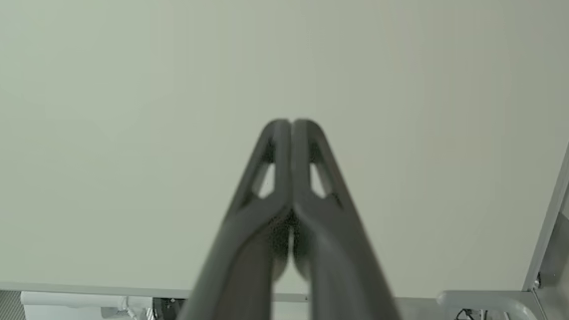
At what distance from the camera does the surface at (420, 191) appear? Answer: ~87 cm
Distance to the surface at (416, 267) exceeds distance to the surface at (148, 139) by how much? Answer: ~15 cm
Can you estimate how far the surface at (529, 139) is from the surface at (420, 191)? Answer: ~20 cm
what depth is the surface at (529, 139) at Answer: ~80 cm
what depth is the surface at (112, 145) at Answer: ~83 cm
